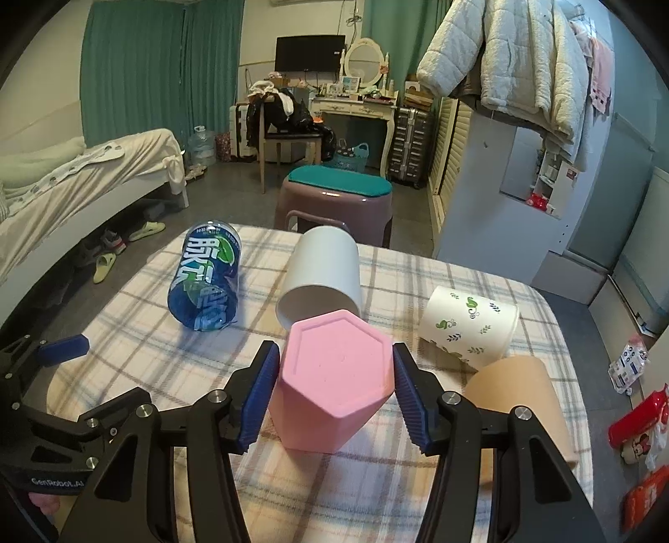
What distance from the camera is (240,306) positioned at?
0.256 metres

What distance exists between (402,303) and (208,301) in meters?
0.208

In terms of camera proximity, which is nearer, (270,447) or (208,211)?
(270,447)

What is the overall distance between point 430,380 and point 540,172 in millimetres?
3265

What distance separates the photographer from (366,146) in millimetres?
1843

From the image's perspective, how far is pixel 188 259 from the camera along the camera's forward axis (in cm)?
20.8

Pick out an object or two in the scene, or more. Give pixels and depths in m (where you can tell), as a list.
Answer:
- tan cup (523,401)
- plaid worktop (137,347): 0.198 m
- pink hexagonal cup (335,376): 0.103 m

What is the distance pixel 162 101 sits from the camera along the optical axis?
7.063 feet

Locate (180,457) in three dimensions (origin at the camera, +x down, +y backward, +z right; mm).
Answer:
(132, -132, -115)

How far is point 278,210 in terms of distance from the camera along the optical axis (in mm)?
746

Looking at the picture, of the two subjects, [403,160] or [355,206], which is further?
[403,160]

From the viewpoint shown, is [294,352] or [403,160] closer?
[294,352]

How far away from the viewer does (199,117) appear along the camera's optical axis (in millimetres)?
2648

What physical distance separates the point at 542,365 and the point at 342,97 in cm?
238.0

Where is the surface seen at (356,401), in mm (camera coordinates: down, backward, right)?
(49, -95, 9)

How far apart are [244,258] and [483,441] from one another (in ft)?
1.038

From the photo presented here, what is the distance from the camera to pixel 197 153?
221.5 centimetres

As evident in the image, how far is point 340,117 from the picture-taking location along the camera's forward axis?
6.791 feet
